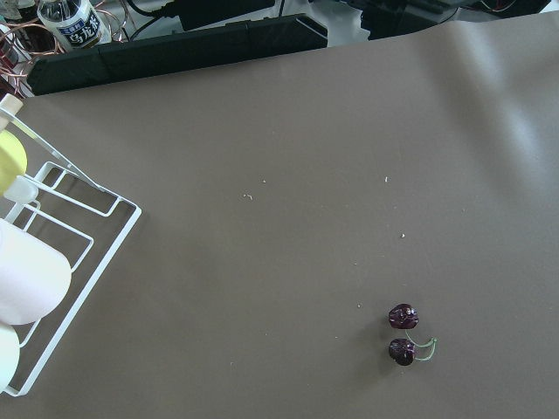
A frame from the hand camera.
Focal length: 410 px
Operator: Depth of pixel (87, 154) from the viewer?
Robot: ~500 mm
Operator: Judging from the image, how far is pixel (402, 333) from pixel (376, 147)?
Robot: ~221 mm
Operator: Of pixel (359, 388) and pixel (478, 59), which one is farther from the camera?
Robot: Pixel (478, 59)
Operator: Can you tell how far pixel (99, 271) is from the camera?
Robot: ~446 mm
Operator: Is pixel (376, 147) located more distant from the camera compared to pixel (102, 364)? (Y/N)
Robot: Y
